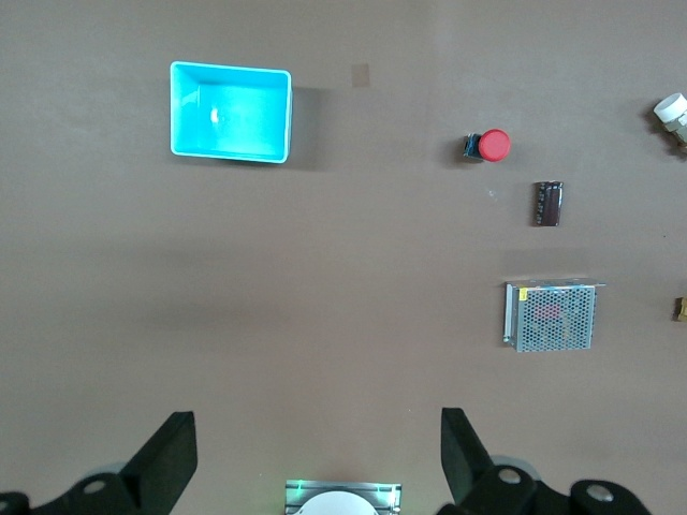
The distance between the lens and the surface at 145,456 is 0.12 meters.
The surface at 253,234 and the surface at 390,485 differ in depth, and the closer of them is the surface at 253,234.
Of the two, the surface at 329,443 and the surface at 350,167, the farther is the surface at 329,443.
The camera is separated from the surface at 392,74 by 0.56 meters.
The 3D distance between the surface at 350,167 and the surface at 329,443 comes to 0.44 meters.
The surface at 200,18 appears at a camera distance of 0.54 meters.
